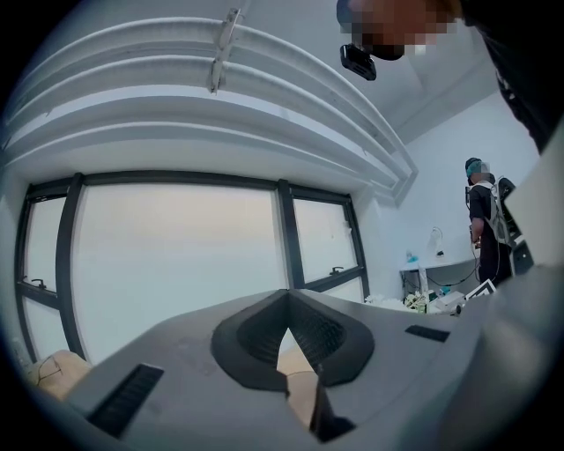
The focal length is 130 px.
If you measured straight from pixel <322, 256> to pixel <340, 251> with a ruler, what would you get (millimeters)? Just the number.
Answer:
249
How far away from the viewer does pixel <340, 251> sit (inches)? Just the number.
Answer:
48.4
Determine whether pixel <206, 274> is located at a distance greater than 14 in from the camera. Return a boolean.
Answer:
true
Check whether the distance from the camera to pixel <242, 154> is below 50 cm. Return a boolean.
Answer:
false
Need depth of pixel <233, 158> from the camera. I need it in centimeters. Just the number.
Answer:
72.6
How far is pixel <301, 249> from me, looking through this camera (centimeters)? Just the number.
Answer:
102.1
